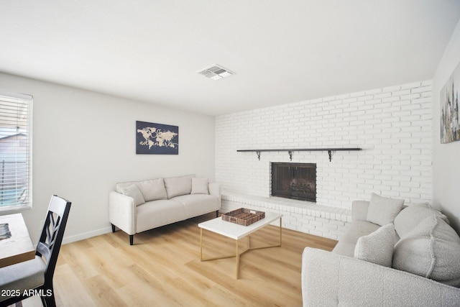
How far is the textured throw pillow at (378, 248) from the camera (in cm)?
125.6
